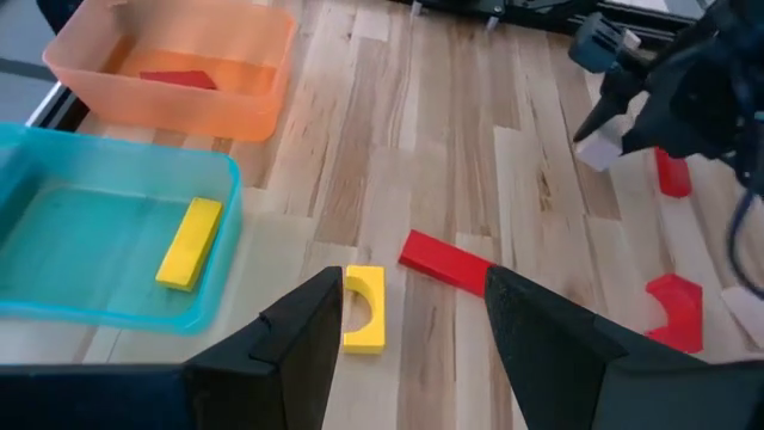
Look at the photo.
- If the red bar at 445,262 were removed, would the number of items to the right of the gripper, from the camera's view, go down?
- yes
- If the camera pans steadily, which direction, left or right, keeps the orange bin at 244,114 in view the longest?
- left
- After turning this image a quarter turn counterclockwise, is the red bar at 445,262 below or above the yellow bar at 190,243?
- above
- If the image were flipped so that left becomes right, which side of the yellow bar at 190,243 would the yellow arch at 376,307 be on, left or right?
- left
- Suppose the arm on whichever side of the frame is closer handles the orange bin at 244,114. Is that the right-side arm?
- no
